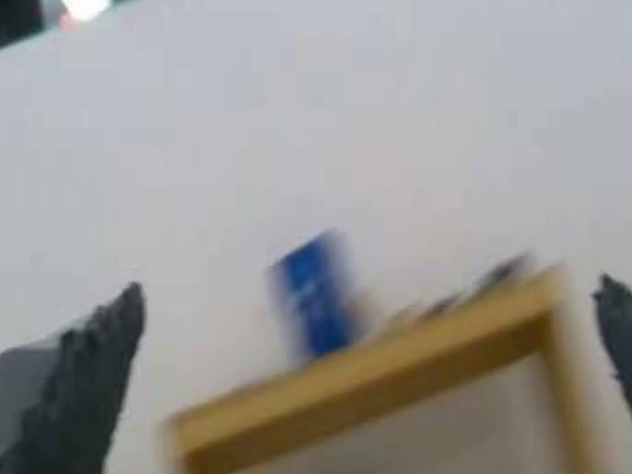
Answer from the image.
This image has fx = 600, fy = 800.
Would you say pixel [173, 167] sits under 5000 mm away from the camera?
Yes.
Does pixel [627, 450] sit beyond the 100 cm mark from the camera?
Yes.
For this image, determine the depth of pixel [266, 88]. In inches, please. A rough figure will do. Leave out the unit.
103
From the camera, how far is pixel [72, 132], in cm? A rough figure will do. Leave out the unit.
259
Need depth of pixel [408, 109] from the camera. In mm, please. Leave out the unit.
2619
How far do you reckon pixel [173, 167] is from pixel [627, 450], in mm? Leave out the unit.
2093
